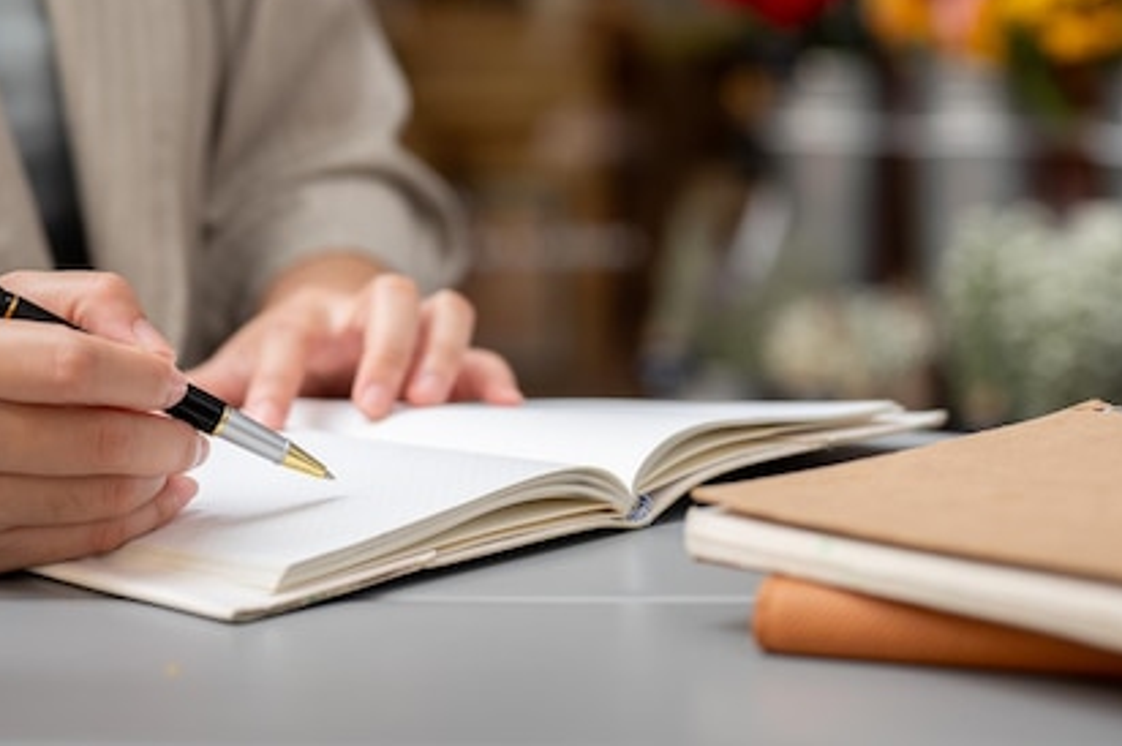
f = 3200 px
Question: Is the point at 123,592 nearer than 2 meters to the camera or not?
Answer: Yes

Question: Is the open notebook at 445,488 nearer than 0.55 meters to the camera or not?
Answer: No

Question: Is the orange notebook at 921,635 nearer than 0.51 meters to the camera or not?
Answer: No

Question: Is the black and gold pen at 1,300 nearer than 2 meters to the camera or not?
Answer: Yes

Question: Is the point at 804,426 nearer than 0.61 meters to the camera or not?
Answer: No

Question: Is the point at 799,439 nearer than 2 meters to the camera or not?
Answer: Yes

Question: What's the depth to the point at 126,559 in m? A rough figure will do.
Answer: About 0.79 meters

